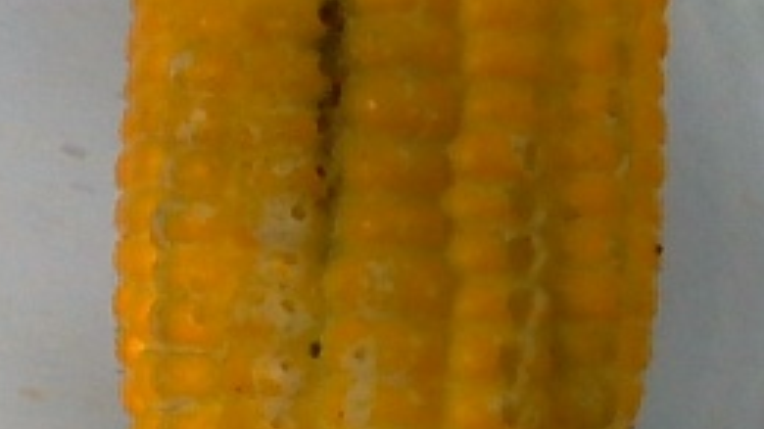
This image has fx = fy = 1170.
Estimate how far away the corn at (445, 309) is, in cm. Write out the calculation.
True span ≈ 4.1 cm
Edges: (119, 297), (650, 318)
Apparent span = sqrt((650 - 119)^2 + (318 - 297)^2) = 531 px
Distance = focal length * true span / apparent span = 1170 * 4.1 / 531 = 9.0 cm
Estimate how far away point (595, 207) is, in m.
0.086
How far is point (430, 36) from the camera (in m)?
0.084
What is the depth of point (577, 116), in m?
0.086
